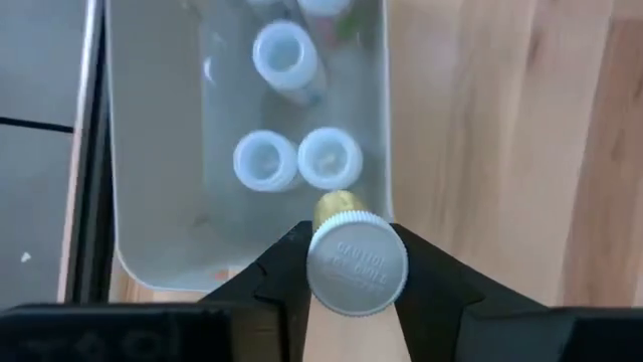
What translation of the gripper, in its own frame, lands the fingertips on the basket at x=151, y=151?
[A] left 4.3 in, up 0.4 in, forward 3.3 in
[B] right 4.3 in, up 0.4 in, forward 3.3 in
[A]

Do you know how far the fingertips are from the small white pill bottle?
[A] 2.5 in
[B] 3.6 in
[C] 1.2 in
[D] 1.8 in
[C]

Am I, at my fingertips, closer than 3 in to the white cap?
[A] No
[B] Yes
[B]

